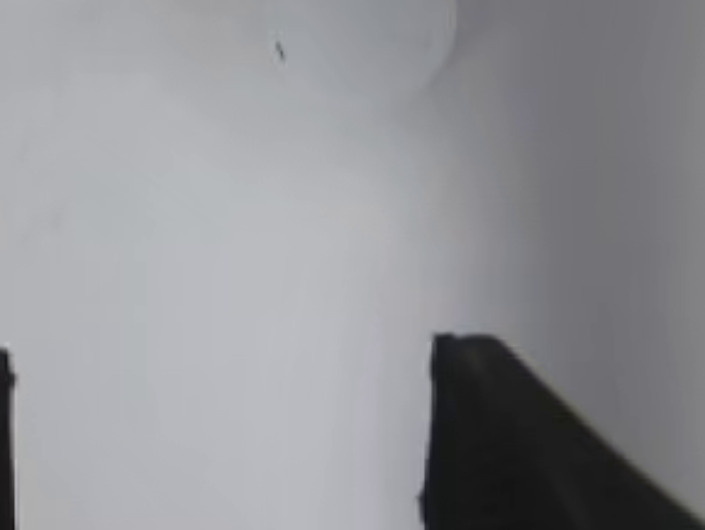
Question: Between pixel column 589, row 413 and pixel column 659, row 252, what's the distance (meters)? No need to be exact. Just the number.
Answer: 0.04

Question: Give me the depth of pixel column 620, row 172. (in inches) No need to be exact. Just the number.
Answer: 10

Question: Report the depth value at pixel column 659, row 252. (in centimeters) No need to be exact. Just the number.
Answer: 26

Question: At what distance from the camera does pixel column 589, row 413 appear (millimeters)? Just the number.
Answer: 267

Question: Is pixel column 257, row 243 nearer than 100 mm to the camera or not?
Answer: no

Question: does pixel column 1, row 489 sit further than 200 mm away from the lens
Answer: no

